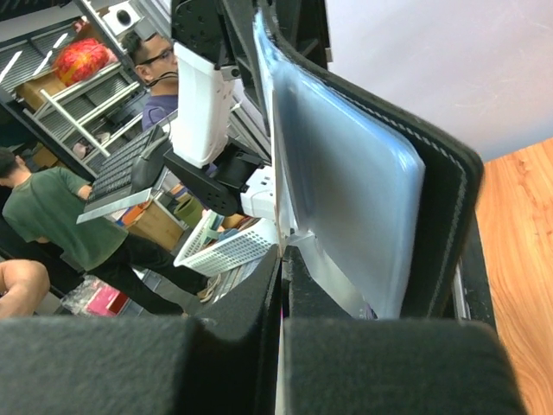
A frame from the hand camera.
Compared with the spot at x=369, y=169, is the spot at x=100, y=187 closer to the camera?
Nope
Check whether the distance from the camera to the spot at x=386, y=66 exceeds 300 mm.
Yep
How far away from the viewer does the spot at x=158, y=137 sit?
680 mm
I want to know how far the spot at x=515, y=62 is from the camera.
571 mm
